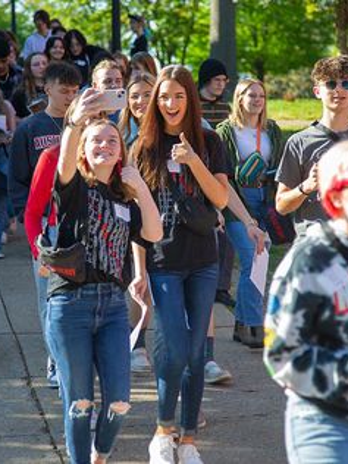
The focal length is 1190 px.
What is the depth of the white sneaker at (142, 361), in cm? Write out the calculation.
Edges: (140, 347), (140, 372)
Real size across the line of sight: about 16.3 cm
Apparent size = 372 - 347 = 25 px
Depth = focal length * real size / apparent size = 1190 * 16.3 / 25 = 775.9 cm
